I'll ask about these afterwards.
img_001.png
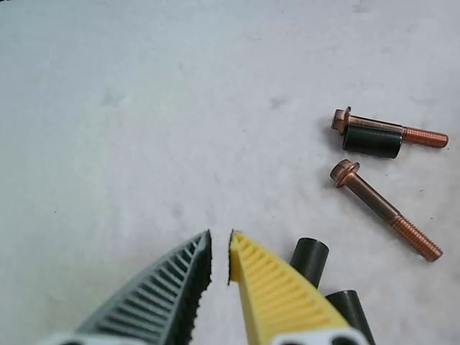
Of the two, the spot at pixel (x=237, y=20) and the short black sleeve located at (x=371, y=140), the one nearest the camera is the short black sleeve located at (x=371, y=140).
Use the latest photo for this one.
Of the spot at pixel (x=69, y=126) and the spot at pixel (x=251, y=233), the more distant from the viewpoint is the spot at pixel (x=69, y=126).
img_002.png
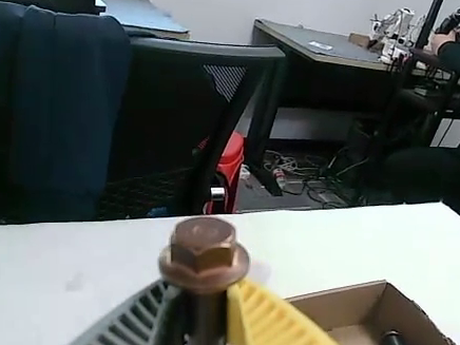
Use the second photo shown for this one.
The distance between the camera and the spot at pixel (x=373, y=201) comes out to 258.8 cm.
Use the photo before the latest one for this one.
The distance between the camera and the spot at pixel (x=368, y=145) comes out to 21.3 cm.
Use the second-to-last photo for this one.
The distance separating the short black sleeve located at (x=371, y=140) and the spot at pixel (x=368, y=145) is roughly 0.4 cm.
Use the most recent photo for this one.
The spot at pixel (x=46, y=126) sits 57.8 cm from the camera.
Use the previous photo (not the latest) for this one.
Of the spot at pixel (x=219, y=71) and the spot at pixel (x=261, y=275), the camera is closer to the spot at pixel (x=261, y=275).
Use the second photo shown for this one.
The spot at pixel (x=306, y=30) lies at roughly 321.7 cm from the camera.
